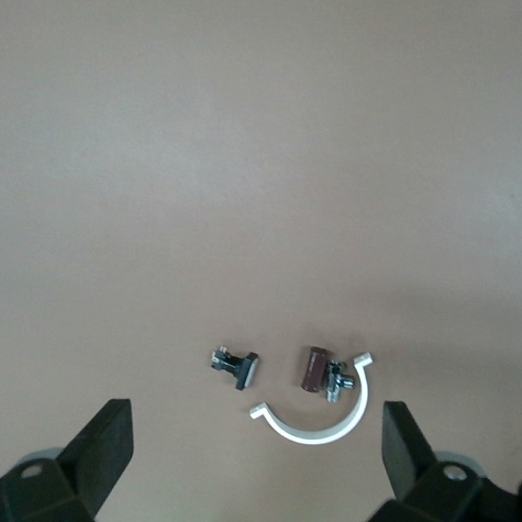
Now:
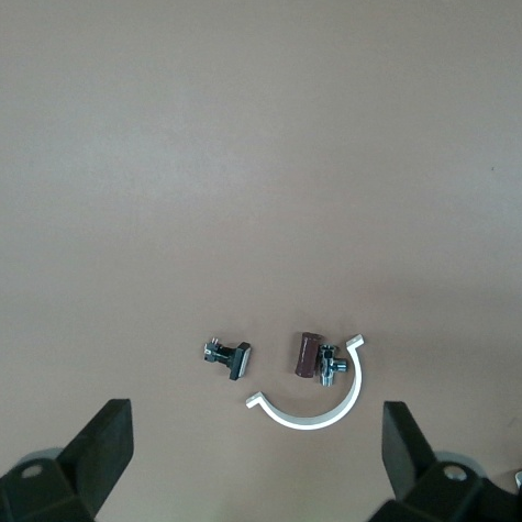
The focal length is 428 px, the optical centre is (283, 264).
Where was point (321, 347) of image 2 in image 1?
[329, 363]
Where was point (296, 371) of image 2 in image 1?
[302, 385]
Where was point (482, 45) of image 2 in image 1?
[510, 71]
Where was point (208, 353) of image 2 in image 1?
[215, 361]
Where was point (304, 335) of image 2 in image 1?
[313, 350]
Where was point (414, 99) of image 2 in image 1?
[438, 121]
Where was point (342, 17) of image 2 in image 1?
[371, 34]
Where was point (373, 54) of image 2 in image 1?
[399, 73]
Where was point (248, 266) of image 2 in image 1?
[262, 277]
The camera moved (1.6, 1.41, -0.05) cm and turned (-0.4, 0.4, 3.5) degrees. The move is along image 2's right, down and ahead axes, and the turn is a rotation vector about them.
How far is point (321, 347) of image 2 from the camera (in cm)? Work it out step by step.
Same point in image 1: (329, 363)
Lens distortion: small
Without the rotation = (329, 363) rotated by (0.4, -0.4, -3.5) degrees = (332, 357)
Parallax in x = 332 - 321 = 11 px
Pixels from centre = 332 - 283 = 49 px
Depth = (focal length · move right - pixels from centre · move ahead) / parallax = (428 · 1.6 - 49 · (-0.05)) / 11 = (684.8 - (-2.45)) / 11 = 687.25 / 11 = 62.5 cm
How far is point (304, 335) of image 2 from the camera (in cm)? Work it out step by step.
Same point in image 1: (313, 350)
Lens distortion: small
Without the rotation = (313, 350) rotated by (0.4, -0.4, -3.5) degrees = (315, 345)
Parallax in x = 315 - 304 = 11 px
Pixels from centre = 315 - 283 = 32 px
Depth = (focal length · move right - pixels from centre · move ahead) / parallax = (428 · 1.6 - 32 · (-0.05)) / 11 = (684.8 - (-1.6)) / 11 = 686.4 / 11 = 62.4 cm
